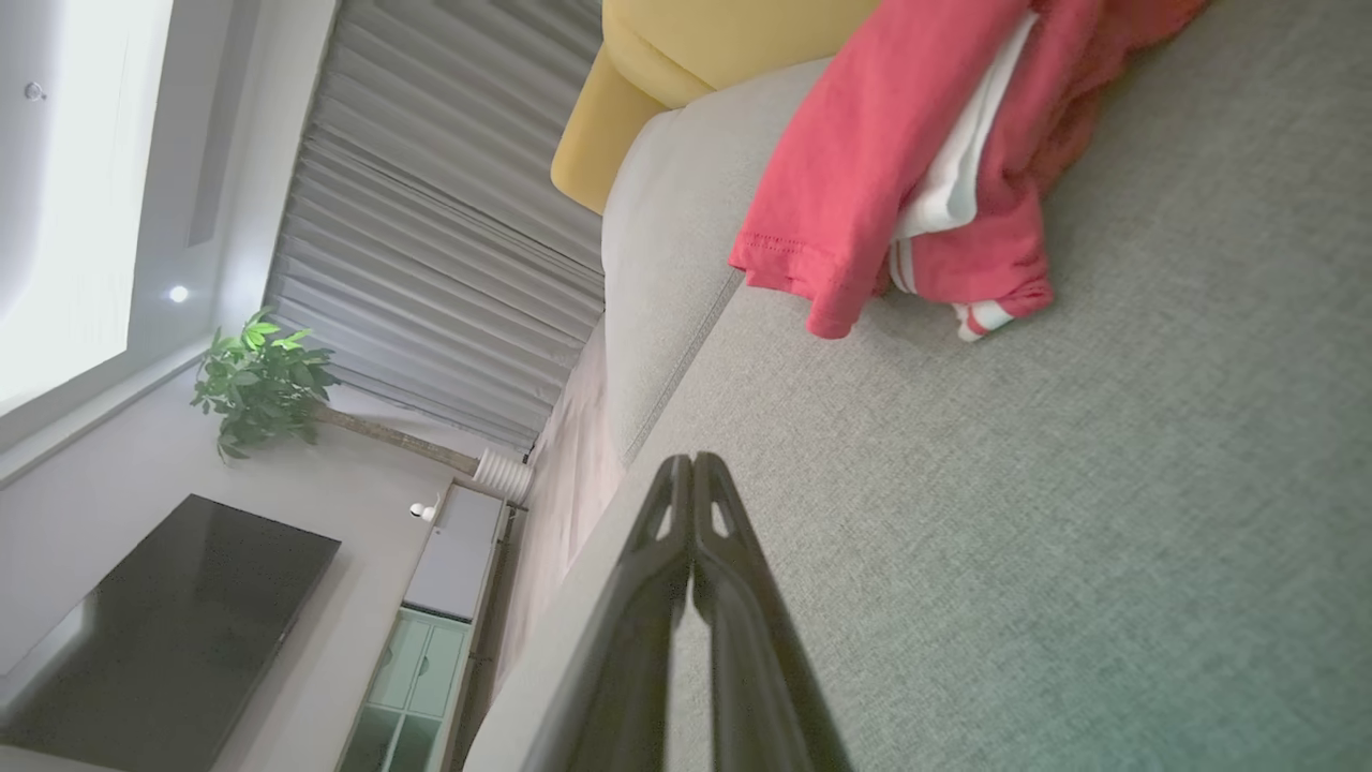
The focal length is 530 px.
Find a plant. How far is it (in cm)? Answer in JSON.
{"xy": [256, 386], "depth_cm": 292.4}
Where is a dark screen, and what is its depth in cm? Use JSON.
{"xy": [162, 611], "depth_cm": 196.8}
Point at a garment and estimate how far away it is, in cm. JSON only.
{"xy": [889, 162], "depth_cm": 16.5}
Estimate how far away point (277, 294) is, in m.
3.491
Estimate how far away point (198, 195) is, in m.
2.750
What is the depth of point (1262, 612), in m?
0.095
